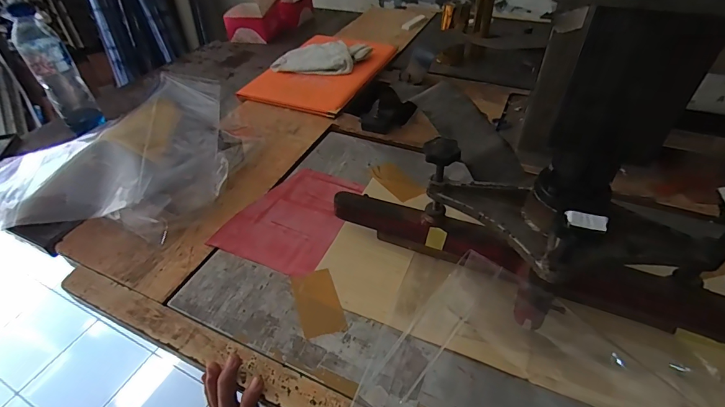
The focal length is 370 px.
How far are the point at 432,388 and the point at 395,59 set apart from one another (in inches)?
30.42

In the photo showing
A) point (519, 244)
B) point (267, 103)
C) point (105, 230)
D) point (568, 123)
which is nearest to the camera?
point (568, 123)

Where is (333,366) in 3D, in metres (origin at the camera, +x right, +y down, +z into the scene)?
(-0.029, 0.165, 0.374)

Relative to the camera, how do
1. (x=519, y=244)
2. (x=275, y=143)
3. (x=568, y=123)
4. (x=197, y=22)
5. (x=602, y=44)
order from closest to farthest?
(x=602, y=44) → (x=568, y=123) → (x=519, y=244) → (x=275, y=143) → (x=197, y=22)

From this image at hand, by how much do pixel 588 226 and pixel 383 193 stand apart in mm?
320

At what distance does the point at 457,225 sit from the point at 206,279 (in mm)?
313

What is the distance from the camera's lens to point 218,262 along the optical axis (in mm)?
477

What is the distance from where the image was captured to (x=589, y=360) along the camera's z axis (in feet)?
1.158

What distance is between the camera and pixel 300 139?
26.52 inches

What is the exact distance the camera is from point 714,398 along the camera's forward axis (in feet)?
1.082

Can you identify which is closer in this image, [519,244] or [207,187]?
[519,244]

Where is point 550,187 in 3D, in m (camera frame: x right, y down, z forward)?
(0.164, -0.014, 0.323)

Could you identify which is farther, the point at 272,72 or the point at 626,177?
the point at 272,72

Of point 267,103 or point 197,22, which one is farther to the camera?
point 197,22

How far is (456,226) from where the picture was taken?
1.389 feet

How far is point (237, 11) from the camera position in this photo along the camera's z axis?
110.4cm

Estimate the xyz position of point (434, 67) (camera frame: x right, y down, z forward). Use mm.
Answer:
(167, -316, 861)

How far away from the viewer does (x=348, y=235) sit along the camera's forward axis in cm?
50.0

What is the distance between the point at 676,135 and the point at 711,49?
14.74 inches

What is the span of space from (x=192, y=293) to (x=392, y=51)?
729 mm

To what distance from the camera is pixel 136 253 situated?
19.61 inches

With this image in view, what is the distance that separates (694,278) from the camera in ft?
1.109

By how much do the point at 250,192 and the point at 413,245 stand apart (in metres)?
0.269
